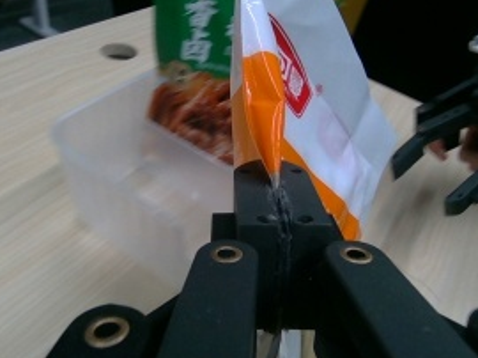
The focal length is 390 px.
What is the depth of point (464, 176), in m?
0.473
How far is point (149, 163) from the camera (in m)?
0.365
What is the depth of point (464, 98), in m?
0.337
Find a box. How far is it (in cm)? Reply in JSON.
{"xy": [151, 186], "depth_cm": 35.7}
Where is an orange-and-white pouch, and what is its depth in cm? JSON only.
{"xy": [310, 121], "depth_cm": 15.9}
